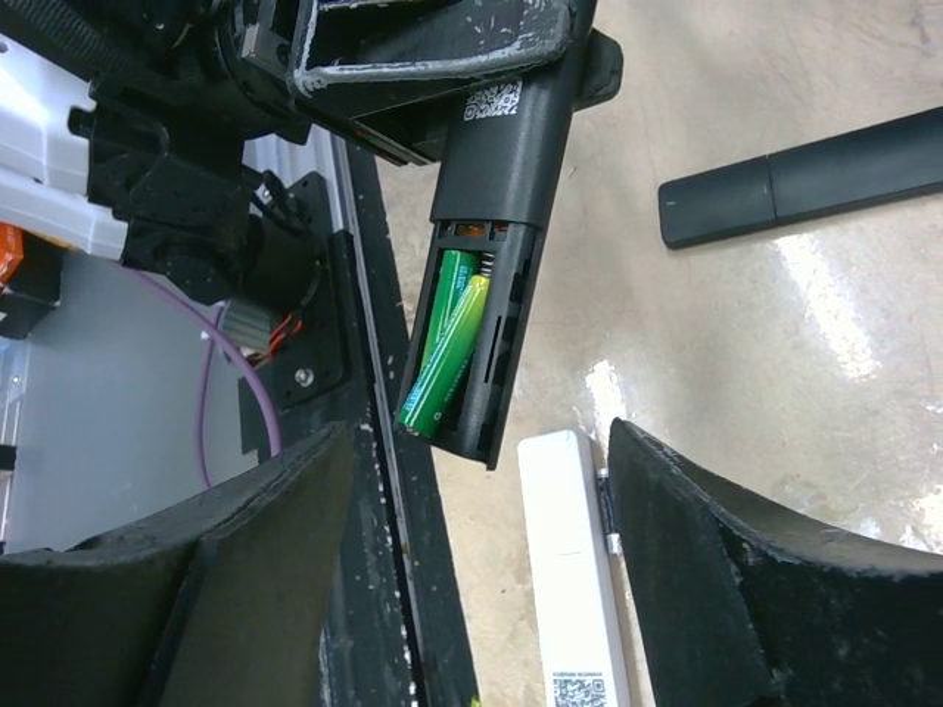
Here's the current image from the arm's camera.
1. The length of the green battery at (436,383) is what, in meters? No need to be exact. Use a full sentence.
The estimate for the length of the green battery at (436,383) is 0.04 m.
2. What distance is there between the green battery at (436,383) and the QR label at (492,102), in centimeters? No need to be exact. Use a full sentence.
In the real scene, the green battery at (436,383) and the QR label at (492,102) are separated by 7 cm, point to point.
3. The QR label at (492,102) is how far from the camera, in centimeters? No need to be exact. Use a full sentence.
The z-distance from the camera to the QR label at (492,102) is 15 cm.
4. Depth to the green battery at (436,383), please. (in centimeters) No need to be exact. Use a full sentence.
The z-distance from the camera to the green battery at (436,383) is 15 cm.
